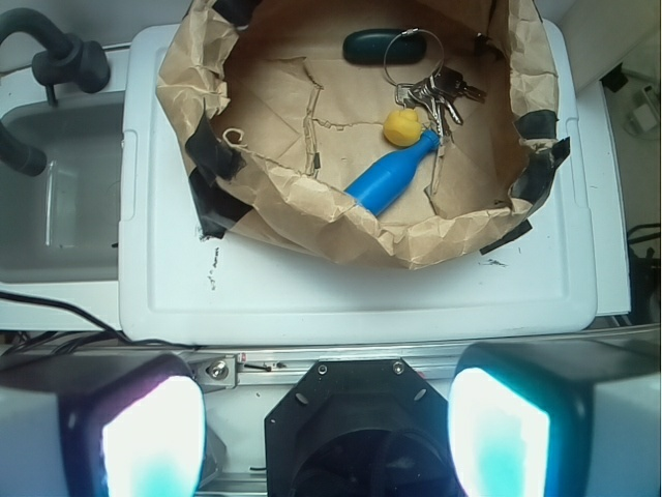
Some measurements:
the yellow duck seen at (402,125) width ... 3.3 cm
